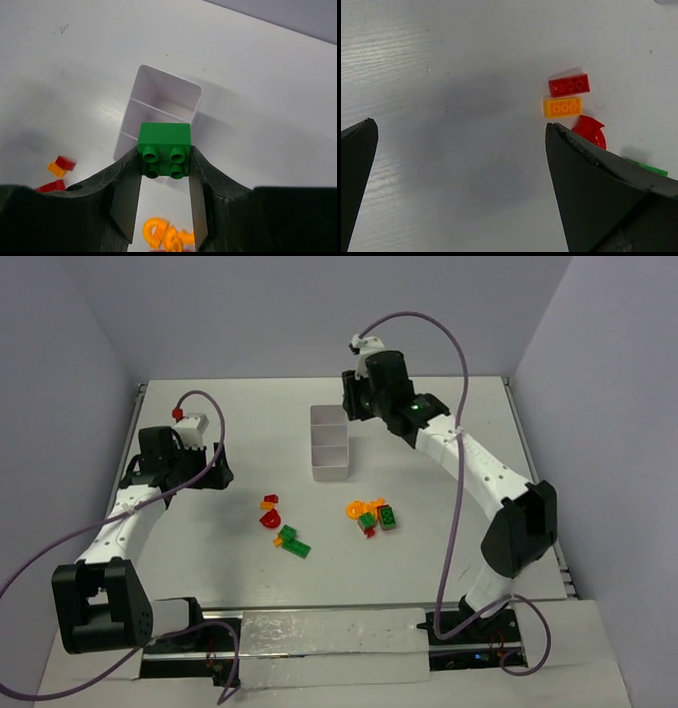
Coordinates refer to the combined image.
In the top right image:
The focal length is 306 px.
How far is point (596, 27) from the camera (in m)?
0.282
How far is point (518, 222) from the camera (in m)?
0.279
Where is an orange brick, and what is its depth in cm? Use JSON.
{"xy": [562, 107], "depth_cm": 27.1}
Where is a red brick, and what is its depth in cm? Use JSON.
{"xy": [570, 84], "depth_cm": 26.9}
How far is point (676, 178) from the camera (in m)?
0.308
